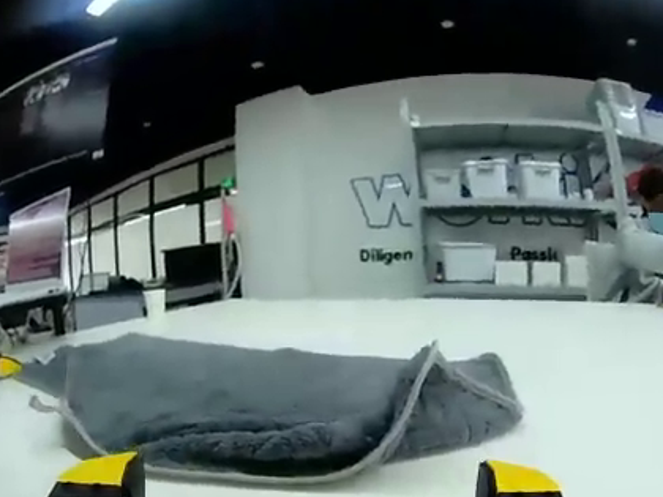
depth at the towel at [265, 399] (m) ... 0.30
proximity winner the spot at pixel [272, 186] vs the spot at pixel [117, 358] ... spot at pixel [117, 358]
farther object (the spot at pixel [408, 237] | the spot at pixel [450, 283]) ... spot at pixel [408, 237]
